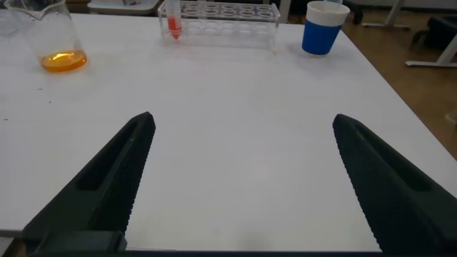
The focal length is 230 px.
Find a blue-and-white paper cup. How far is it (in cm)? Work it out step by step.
Pixel: (325, 13)
Opposite edges: (305, 25), (339, 30)
Size in the image = sqrt((339 - 305)**2 + (30 - 25)**2) = 34 px
True size ~ 6.5 cm
Depth = focal length * true size / size in the image = 230 * 6.5 / 34 = 44.0 cm
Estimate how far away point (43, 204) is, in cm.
23.3
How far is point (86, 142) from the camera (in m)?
0.296
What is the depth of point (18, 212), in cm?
22.7
